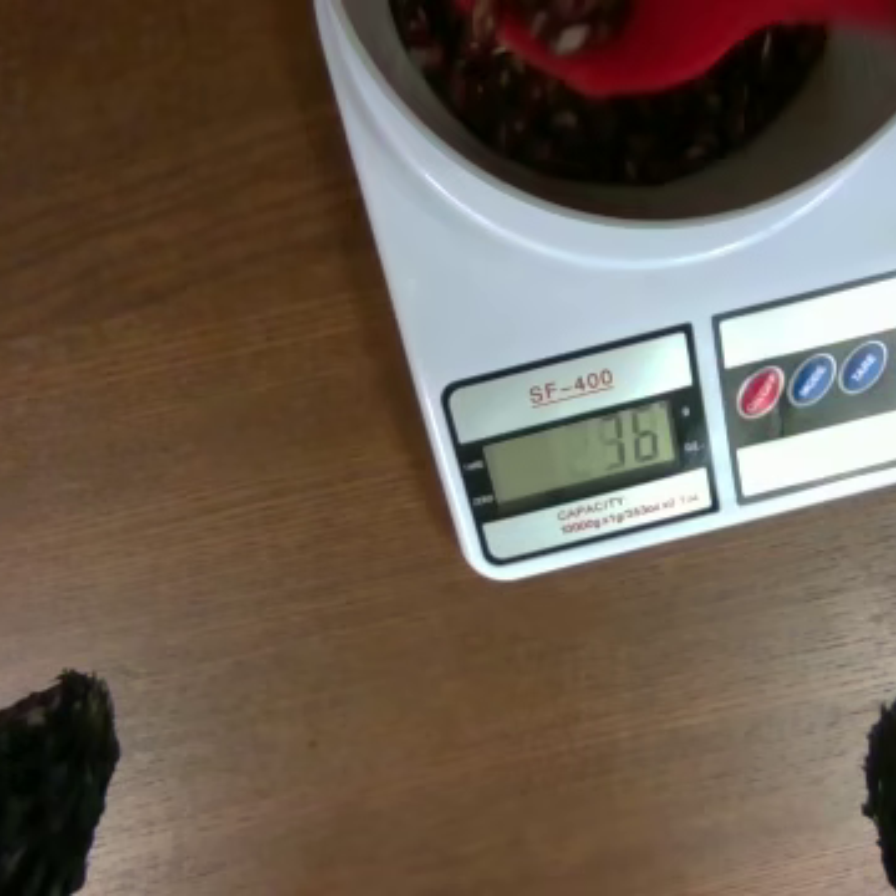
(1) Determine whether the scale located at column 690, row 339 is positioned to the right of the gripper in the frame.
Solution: yep
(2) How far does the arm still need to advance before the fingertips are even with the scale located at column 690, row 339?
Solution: That'd be 0.134 metres.
